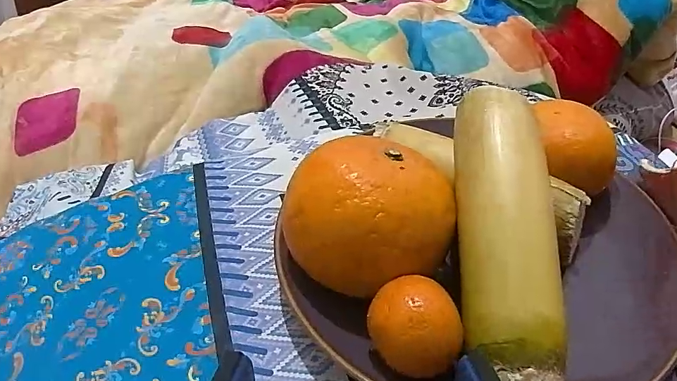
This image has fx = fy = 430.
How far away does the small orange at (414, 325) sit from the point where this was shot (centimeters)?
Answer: The camera is 12.7 centimeters from the small orange at (414, 325).
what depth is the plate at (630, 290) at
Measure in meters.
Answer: That's 0.170 meters.
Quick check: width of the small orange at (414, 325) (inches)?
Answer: I'd say 1.1 inches.
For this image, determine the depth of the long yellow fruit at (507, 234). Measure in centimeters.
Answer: Its depth is about 13.4 centimeters.
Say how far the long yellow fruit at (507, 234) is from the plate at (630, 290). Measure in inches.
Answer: About 3.5 inches apart.
